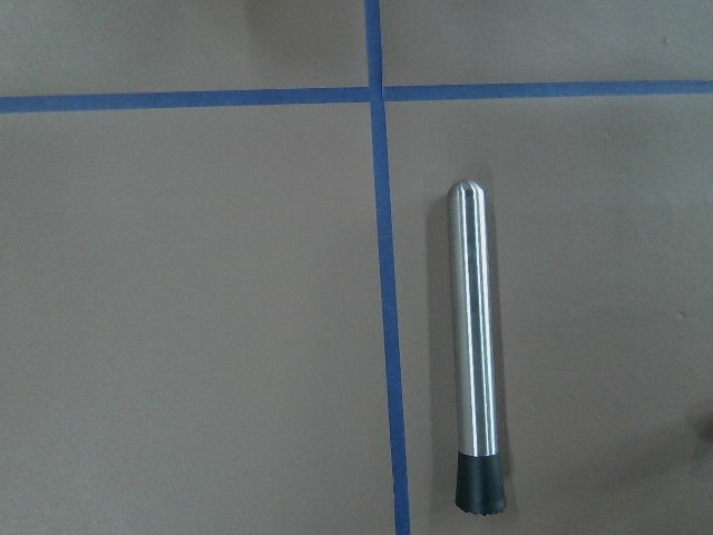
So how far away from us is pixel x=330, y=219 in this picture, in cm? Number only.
33.7
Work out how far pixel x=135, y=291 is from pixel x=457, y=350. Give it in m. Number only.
0.208
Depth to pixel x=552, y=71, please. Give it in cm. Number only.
35.2
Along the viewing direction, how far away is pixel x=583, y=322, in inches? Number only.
14.0
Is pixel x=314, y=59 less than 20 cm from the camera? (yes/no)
no
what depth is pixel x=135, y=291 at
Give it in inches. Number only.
12.8
